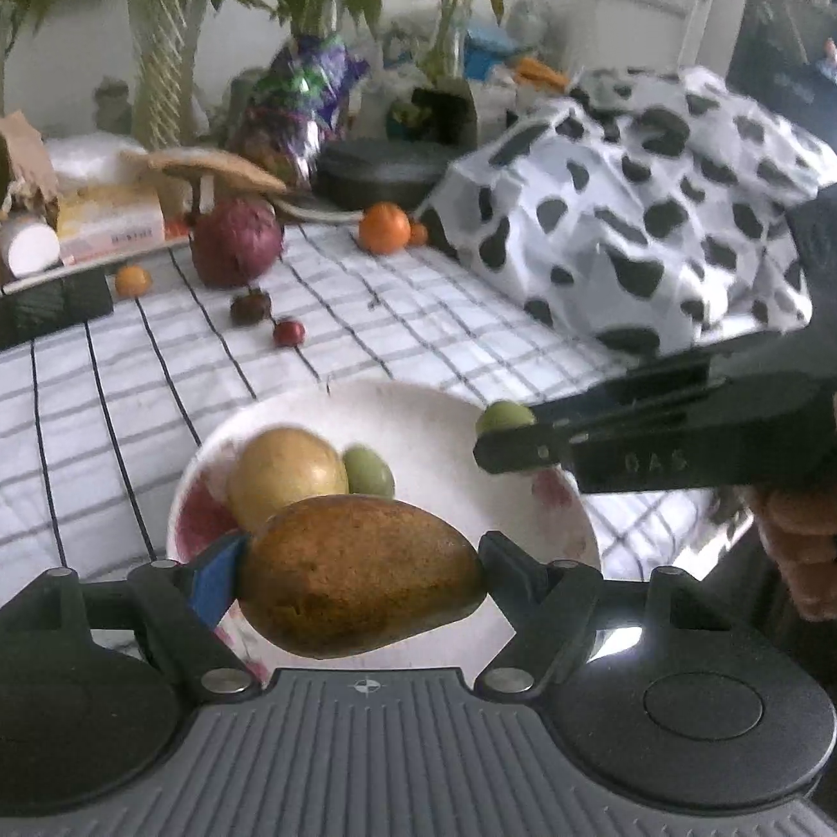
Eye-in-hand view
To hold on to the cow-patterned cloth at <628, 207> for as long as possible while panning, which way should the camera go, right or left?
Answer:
right
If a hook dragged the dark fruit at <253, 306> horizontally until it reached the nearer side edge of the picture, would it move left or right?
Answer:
left
